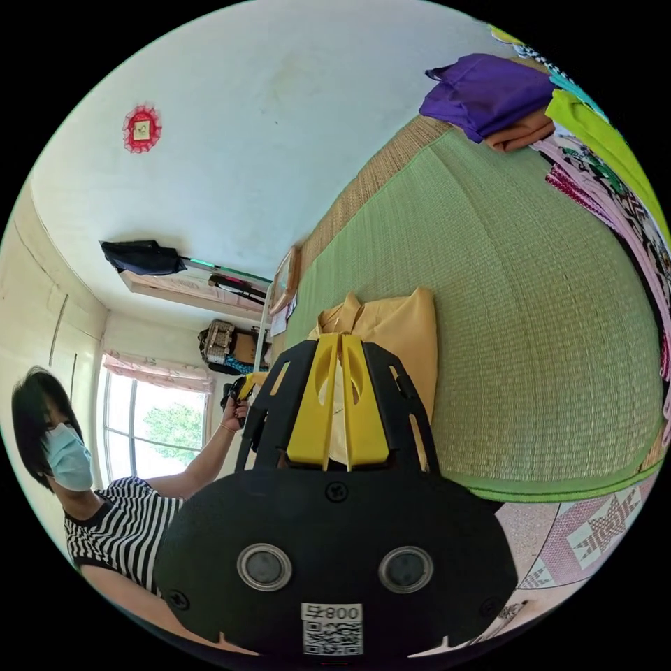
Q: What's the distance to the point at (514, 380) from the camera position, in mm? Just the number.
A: 181
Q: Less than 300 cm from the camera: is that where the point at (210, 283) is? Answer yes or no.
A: Yes.
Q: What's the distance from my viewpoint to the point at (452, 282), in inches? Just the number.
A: 11.3
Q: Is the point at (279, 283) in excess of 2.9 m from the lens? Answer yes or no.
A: No.
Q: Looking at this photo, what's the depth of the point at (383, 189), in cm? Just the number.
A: 50.3
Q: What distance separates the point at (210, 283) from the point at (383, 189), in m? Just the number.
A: 1.502
